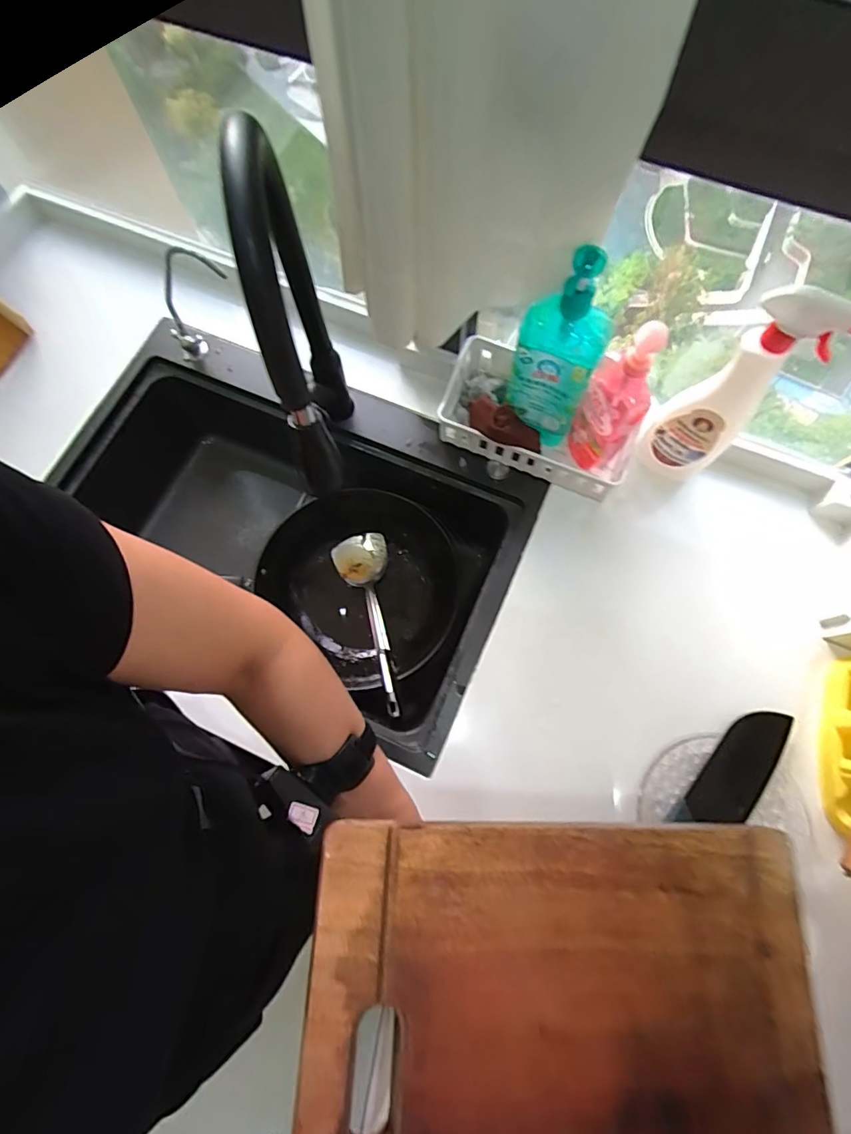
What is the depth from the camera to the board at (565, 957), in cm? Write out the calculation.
Edge pixels: (309, 977), (810, 977)
Actual size across the line of sight ≈ 31.4 cm
Apparent size = 810 - 309 = 501 px
Focal length ≈ 500 px
Distance = focal length × actual size / apparent size = 500 × 31.4 / 501 = 31.3 cm
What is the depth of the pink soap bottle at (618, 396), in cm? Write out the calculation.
Edge pixels: (652, 320), (586, 471)
Actual size across the line of sight ≈ 20.3 cm
Apparent size = √((652 - 586)² + (471 - 320)²) = 165 px
Distance = focal length × actual size / apparent size = 500 × 20.3 / 165 = 61.5 cm
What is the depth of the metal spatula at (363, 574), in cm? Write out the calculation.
Edge pixels: (339, 542), (398, 717)
Actual size across the line of sight ≈ 30.2 cm
Apparent size = √((398 - 339)² + (717 - 542)²) = 185 px
Distance = focal length × actual size / apparent size = 500 × 30.2 / 185 = 81.6 cm
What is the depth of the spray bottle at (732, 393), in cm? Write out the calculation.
Edge pixels: (833, 293), (658, 469)
Actual size across the line of sight ≈ 28.0 cm
Apparent size = √((833 - 658)² + (469 - 293)²) = 248 px
Distance = focal length × actual size / apparent size = 500 × 28.0 / 248 = 56.5 cm
